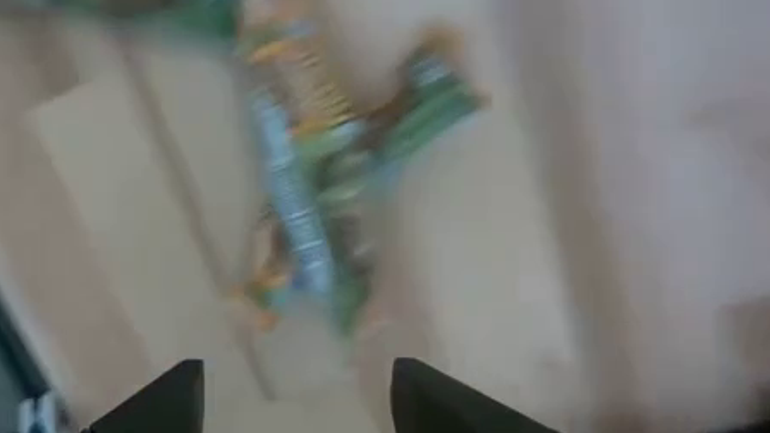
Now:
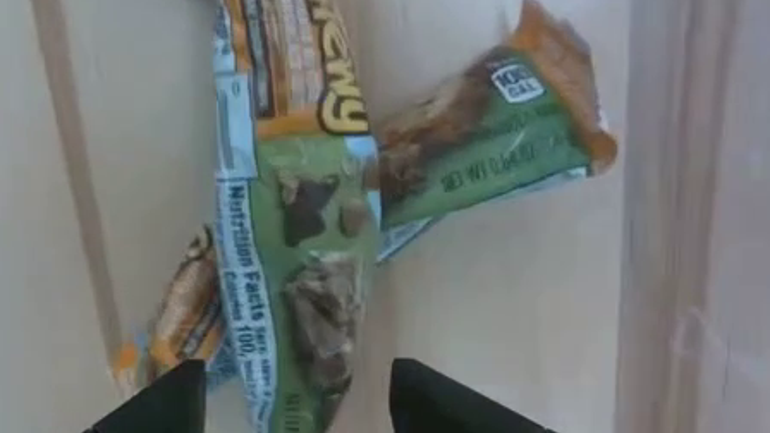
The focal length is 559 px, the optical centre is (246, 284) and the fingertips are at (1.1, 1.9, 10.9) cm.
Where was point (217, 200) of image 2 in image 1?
[272, 179]
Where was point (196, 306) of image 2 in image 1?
[274, 242]
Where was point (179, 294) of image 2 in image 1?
[262, 237]
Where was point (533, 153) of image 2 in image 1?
[442, 112]
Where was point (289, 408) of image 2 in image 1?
[341, 285]
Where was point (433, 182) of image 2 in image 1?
[393, 140]
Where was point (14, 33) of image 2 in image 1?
[127, 111]
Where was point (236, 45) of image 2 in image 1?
[268, 96]
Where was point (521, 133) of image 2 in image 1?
[433, 102]
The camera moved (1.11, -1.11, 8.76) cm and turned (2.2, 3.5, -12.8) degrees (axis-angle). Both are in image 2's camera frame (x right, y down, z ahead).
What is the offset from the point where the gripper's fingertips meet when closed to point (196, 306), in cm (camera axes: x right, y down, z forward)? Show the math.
In image 1: (274, 242)
Lens distortion: small
Corrected for the turn = (274, 242) rotated by (-2.2, -3.5, 12.8) degrees = (246, 267)
Parallax in x = 246 - 196 = 50 px
Pixels from centre = 246 - 246 = 0 px
Depth = (focal length * move right - pixels from centre * move ahead) / parallax = (559 * 1.11 - 0 * 8.76) / 50 = (620.49 - 0) / 50 = 620.49 / 50 = 12.4 cm
Right of the camera = (x - centre x) * depth / focal length = (196 - 246) * 12.4 / 559 = -1.1 cm
Down from the camera = (y - centre y) * depth / focal length = (306 - 284) * 12.4 / 559 = 0.5 cm
From the fingertips = (right, down, depth) - fingertips = (-1.1, 0.5, 12.4) - (1.1, 1.9, 10.9) = (-2.2, -1.4, 1.5) cm
Between the fingers? no
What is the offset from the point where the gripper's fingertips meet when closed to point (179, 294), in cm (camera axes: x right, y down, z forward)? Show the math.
In image 1: (262, 237)
Lens distortion: small
Corrected for the turn = (262, 237) rotated by (-2.2, -3.5, 12.8) degrees = (236, 259)
Parallax in x = 236 - 179 = 57 px
Pixels from centre = 236 - 246 = -10 px
Depth = (focal length * move right - pixels from centre * move ahead) / parallax = (559 * 1.11 - (-10) * 8.76) / 57 = (620.49 - (-87.6)) / 57 = 708.09 / 57 = 12.4 cm
Right of the camera = (x - centre x) * depth / focal length = (179 - 246) * 12.4 / 559 = -1.5 cm
Down from the camera = (y - centre y) * depth / focal length = (294 - 284) * 12.4 / 559 = 0.2 cm
From the fingertips = (right, down, depth) - fingertips = (-1.5, 0.2, 12.4) - (1.1, 1.9, 10.9) = (-2.6, -1.7, 1.5) cm
Between the fingers? no
